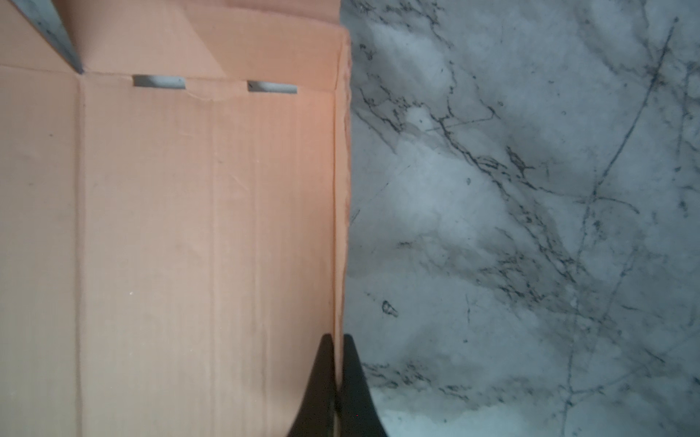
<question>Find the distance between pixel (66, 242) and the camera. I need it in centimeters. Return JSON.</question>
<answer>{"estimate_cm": 9.4}</answer>
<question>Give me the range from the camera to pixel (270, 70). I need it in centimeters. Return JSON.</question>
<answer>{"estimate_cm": 10.0}</answer>
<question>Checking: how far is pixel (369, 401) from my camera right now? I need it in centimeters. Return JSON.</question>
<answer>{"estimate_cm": 6.3}</answer>
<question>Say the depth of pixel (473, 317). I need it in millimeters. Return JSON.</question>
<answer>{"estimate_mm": 117}</answer>
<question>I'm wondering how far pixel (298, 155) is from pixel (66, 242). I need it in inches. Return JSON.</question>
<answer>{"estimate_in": 3.7}</answer>
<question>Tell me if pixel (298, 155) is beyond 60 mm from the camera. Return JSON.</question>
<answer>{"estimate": true}</answer>
